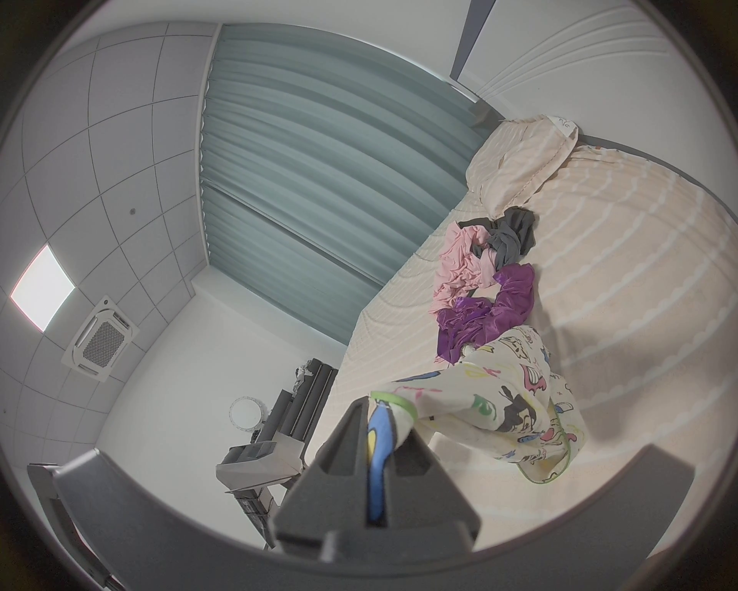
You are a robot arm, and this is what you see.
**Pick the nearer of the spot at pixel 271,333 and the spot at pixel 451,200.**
the spot at pixel 451,200

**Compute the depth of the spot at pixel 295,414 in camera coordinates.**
2.36 m

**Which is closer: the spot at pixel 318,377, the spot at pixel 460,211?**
the spot at pixel 460,211

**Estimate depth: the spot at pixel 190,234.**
2.11 m

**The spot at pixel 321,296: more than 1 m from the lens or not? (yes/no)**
yes

